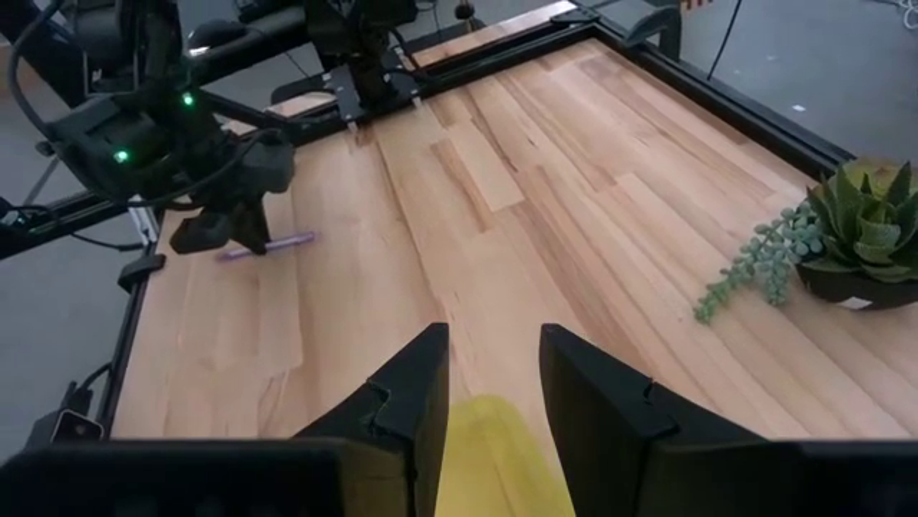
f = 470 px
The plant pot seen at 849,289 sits 13.7 in from the gripper's fingertips.
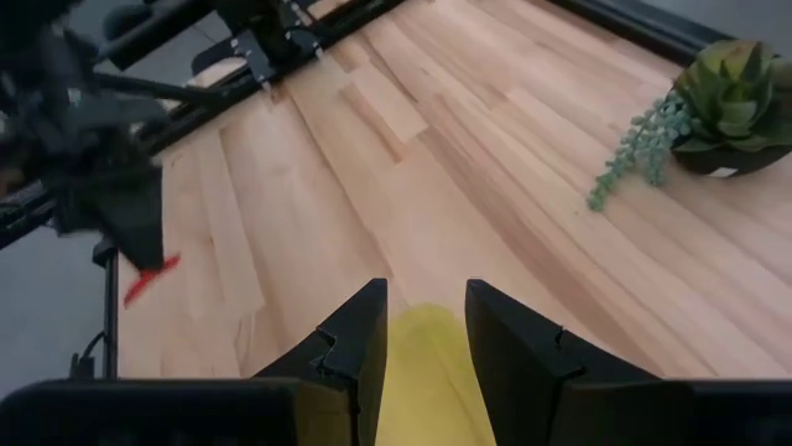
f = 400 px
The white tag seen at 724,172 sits 14.2 in from the gripper's fingertips.
